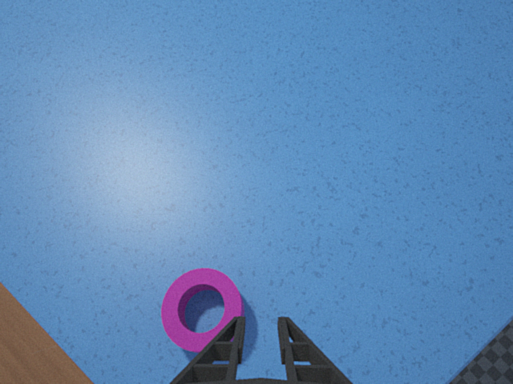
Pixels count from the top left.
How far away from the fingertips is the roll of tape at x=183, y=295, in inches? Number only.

4.6

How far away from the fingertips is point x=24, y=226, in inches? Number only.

9.9

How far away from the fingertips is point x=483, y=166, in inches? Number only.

9.7

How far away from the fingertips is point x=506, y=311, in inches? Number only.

7.7

